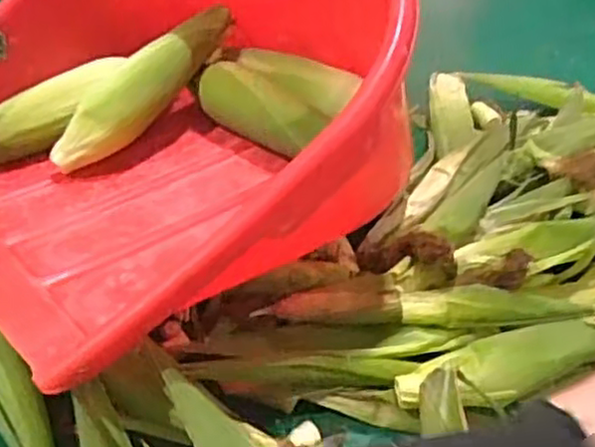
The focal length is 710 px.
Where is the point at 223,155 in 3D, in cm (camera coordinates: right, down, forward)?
(-8.2, -7.1, 75.9)

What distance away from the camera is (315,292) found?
0.612m

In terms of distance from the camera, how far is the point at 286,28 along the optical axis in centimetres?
80.8

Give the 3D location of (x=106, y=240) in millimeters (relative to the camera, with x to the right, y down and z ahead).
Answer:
(-176, 16, 632)

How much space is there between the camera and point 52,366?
468 mm

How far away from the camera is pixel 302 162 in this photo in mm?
489

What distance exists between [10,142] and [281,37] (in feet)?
1.058

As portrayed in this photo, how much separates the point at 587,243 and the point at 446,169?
159mm

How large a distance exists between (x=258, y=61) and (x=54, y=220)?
0.303 m

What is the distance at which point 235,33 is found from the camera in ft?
2.798

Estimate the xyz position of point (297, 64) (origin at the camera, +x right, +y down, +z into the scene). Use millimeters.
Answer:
(-5, -174, 807)

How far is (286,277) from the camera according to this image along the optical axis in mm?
632

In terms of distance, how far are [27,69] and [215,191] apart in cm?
27.2

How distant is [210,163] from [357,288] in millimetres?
229

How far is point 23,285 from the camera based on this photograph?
56.3 cm

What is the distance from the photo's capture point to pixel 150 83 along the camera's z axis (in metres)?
0.731

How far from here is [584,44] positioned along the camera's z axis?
3.375 feet
